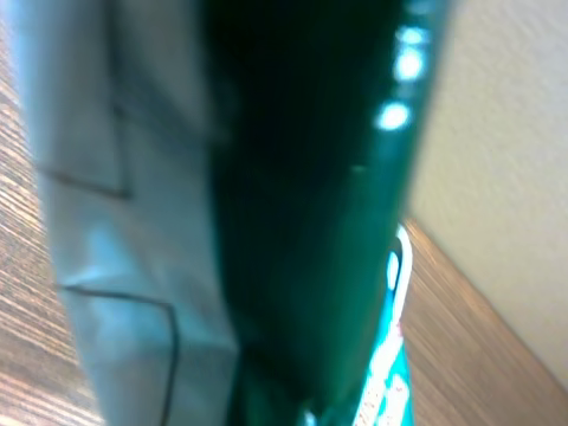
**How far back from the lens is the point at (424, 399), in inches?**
12.8 inches

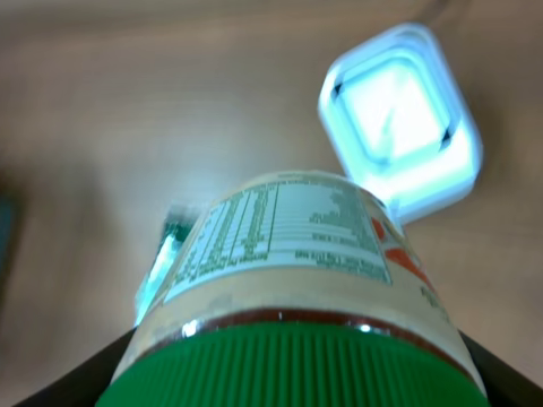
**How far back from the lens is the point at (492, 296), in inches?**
11.1 inches

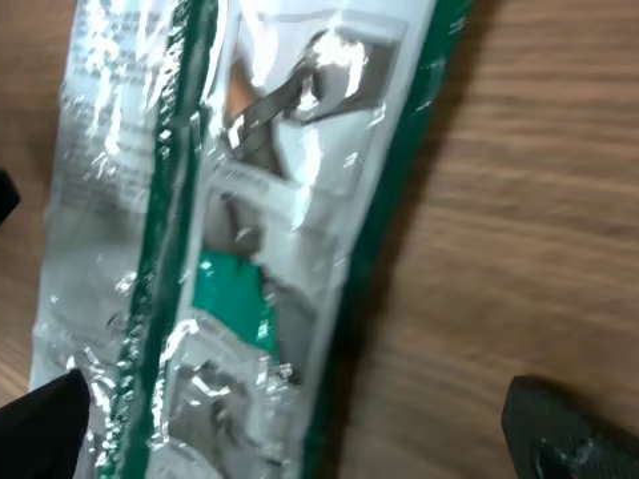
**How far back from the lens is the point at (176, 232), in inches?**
5.3 inches

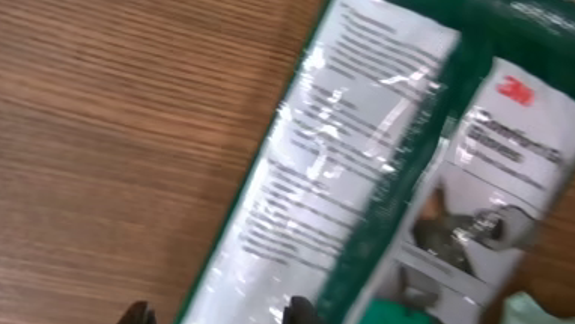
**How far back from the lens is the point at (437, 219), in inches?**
8.5 inches

